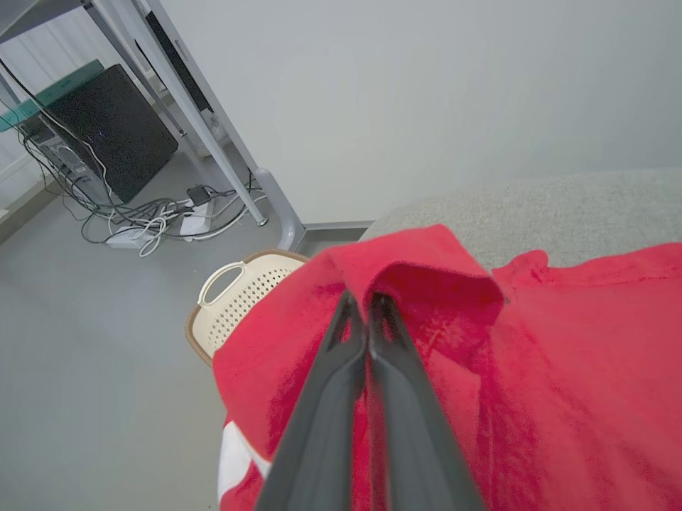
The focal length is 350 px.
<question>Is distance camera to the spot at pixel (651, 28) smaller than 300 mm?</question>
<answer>No</answer>
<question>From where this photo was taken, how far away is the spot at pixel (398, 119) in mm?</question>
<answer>592 mm</answer>
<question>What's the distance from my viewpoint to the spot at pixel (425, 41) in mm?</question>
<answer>491 mm</answer>
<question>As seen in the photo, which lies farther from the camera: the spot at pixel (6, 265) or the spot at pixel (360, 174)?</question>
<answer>The spot at pixel (6, 265)</answer>
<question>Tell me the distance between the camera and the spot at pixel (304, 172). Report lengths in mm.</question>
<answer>760 mm</answer>
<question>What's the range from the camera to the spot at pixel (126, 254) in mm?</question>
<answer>1374 mm</answer>
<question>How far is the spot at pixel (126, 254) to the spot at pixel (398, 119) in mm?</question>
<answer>1205 mm</answer>
